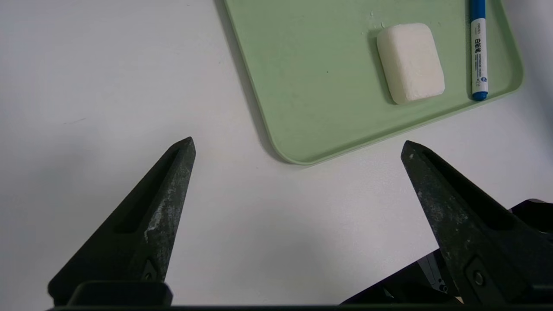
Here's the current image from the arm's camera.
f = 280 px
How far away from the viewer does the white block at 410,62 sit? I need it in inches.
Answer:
11.6
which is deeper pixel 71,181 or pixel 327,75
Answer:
pixel 327,75
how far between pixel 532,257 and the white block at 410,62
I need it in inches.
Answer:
10.8
